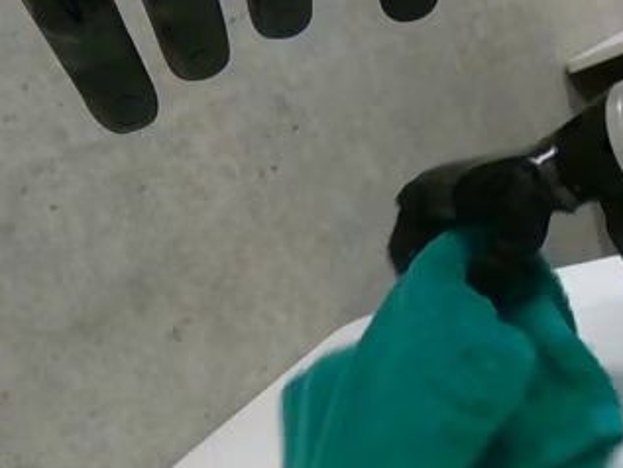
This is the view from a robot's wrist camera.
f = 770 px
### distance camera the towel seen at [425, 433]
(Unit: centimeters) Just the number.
37.5

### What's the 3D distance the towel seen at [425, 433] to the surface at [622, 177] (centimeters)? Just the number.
16.4

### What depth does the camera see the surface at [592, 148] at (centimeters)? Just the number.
38.9

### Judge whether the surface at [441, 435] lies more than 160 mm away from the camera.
yes

